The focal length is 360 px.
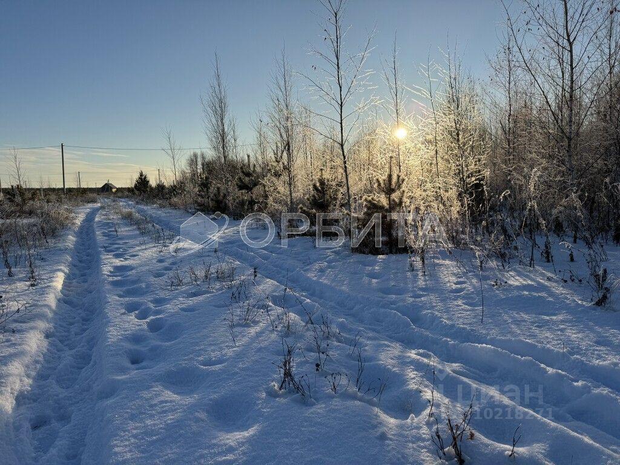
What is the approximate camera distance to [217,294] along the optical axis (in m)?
5.21

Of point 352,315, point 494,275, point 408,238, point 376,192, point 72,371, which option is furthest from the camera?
point 376,192

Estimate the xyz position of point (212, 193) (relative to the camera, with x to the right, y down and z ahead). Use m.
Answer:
(-5.40, -2.17, 19.81)

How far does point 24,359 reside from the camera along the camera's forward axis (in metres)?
3.39

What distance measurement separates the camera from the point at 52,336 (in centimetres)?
411

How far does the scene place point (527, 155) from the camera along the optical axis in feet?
28.0

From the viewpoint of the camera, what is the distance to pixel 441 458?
1999mm

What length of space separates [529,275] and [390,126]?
4504 millimetres

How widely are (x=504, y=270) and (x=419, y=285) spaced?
1537mm

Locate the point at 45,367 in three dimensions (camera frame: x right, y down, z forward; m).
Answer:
(-2.53, 1.30, 3.42)

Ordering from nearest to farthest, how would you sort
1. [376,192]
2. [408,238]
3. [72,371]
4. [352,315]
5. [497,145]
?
[72,371] < [352,315] < [408,238] < [376,192] < [497,145]

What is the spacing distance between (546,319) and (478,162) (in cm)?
645

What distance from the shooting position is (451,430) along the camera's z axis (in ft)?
6.61

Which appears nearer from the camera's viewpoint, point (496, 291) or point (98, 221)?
point (496, 291)

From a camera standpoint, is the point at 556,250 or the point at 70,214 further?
the point at 70,214

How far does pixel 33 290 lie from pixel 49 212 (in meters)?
10.5

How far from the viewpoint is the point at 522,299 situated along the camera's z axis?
441cm

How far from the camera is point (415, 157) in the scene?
820cm

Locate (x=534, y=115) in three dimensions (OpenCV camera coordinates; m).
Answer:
(5.15, -2.68, 8.19)

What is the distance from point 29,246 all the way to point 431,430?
942 centimetres

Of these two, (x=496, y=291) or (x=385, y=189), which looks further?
(x=385, y=189)

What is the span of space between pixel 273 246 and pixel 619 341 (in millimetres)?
7096

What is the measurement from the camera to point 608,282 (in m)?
4.46
